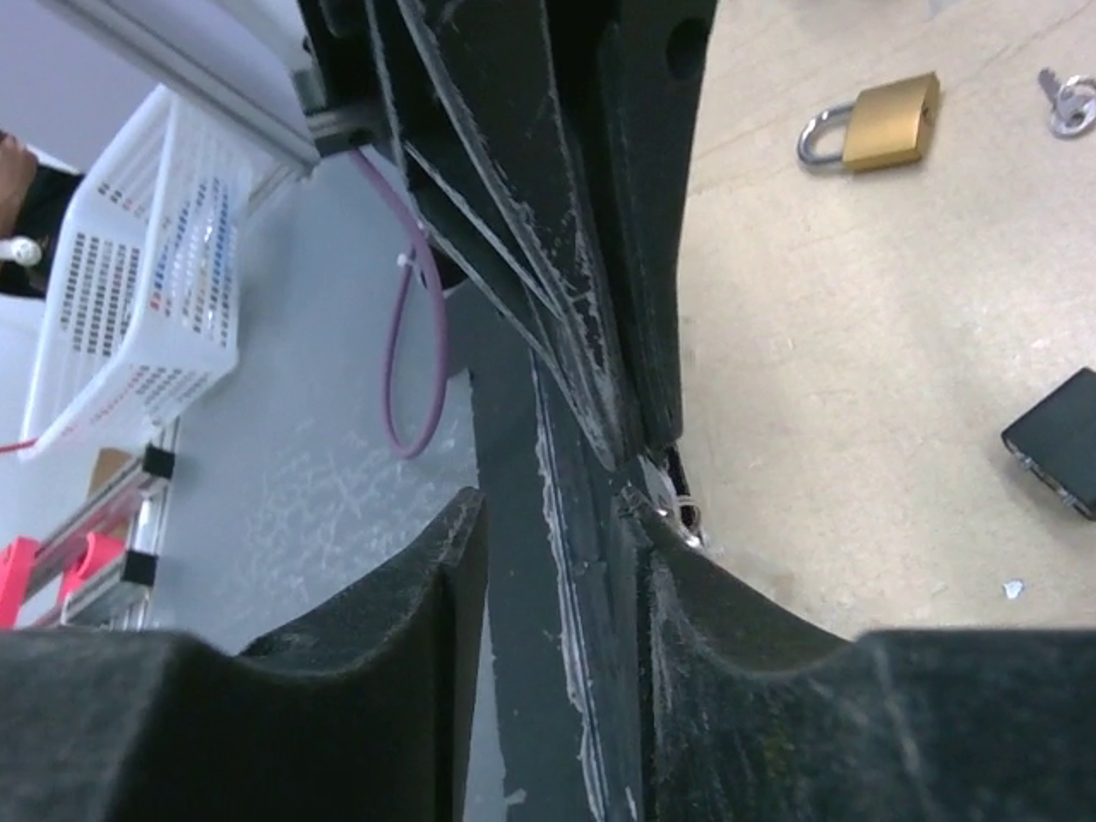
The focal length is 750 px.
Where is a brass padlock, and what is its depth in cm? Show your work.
Location: (887, 119)
Edge pixels: (798, 148), (936, 114)
Size in the image = √((936 - 798)² + (148 - 114)²) = 142 px
True size ≈ 5.8 cm
Distance from the camera = focal length × true size / size in the image = 750 × 5.8 / 142 = 30.6 cm
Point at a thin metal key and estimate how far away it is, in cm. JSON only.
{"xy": [1079, 98], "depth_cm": 26.1}
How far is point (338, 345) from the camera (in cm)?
56.8
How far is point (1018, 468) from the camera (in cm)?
23.5
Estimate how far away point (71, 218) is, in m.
0.830
